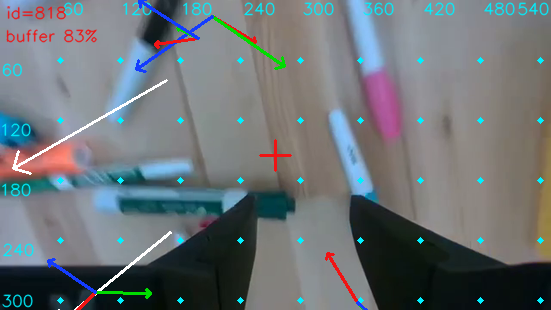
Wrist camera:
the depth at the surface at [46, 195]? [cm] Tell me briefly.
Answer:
Maybe 18.6 cm.
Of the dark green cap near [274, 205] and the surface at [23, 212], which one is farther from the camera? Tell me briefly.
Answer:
Farther: the surface at [23, 212]
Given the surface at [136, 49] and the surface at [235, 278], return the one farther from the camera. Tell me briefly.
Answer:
The surface at [136, 49] is more distant.
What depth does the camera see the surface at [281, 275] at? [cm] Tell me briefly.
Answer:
It's roughly 18.2 cm from the lens.
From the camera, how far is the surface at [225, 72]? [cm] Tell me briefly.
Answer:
16.2 cm or so.
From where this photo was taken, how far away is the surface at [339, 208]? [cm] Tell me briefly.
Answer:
17.1 cm.
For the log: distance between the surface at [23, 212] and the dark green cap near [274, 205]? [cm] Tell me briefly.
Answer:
roughly 17.5 cm
